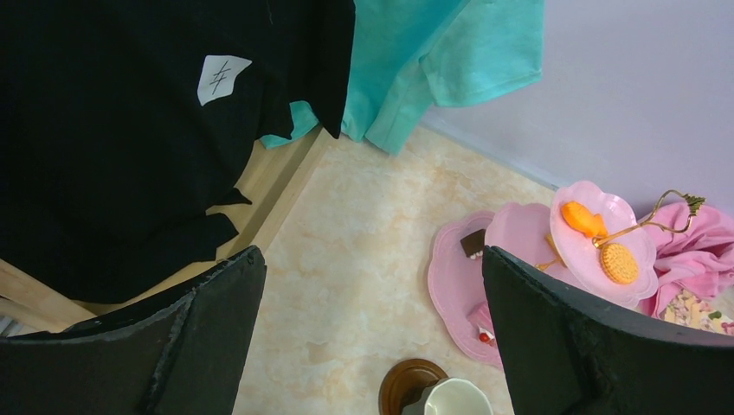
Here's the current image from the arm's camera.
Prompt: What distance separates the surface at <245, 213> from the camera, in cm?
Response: Approximately 54.4 centimetres.

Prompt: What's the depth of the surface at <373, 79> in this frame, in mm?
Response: Approximately 568 millimetres.

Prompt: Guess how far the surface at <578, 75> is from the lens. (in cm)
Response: Approximately 58.8 centimetres.

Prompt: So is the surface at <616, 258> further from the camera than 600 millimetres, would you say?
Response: No.

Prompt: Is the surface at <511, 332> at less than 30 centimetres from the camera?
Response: Yes.

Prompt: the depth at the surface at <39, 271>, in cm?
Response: Approximately 36.5 centimetres.

